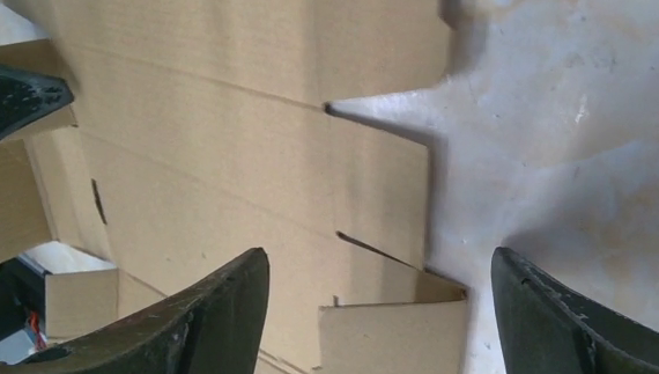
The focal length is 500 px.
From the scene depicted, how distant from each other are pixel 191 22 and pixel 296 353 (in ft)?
0.50

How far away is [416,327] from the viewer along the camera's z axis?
0.17 metres

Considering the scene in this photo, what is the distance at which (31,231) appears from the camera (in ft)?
1.15

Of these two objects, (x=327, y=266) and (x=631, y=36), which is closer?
(x=631, y=36)

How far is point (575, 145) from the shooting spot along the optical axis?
0.12 metres

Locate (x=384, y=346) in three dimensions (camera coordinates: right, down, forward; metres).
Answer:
(0.019, 0.055, 0.171)

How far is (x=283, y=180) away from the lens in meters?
0.20

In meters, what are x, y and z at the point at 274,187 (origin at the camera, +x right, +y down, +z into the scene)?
(-0.021, 0.000, 0.202)

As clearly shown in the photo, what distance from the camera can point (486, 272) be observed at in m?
0.15

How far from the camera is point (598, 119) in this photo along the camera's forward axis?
112 mm

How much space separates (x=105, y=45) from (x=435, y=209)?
16.9 centimetres

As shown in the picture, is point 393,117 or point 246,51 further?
point 246,51

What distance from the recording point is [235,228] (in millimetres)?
232

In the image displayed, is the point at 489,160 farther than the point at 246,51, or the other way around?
the point at 246,51

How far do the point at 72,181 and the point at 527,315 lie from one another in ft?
0.95

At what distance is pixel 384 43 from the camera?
14.2 centimetres

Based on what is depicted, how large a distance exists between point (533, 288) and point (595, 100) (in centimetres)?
4.7

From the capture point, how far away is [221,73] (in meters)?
0.19

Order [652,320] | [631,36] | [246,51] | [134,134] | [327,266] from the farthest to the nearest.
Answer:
[134,134], [327,266], [246,51], [652,320], [631,36]

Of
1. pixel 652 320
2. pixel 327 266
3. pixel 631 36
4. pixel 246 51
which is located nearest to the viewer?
pixel 631 36

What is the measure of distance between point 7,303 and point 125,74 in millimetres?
337

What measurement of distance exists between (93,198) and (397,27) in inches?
9.39

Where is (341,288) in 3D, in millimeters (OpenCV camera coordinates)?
(5, 41, 200)
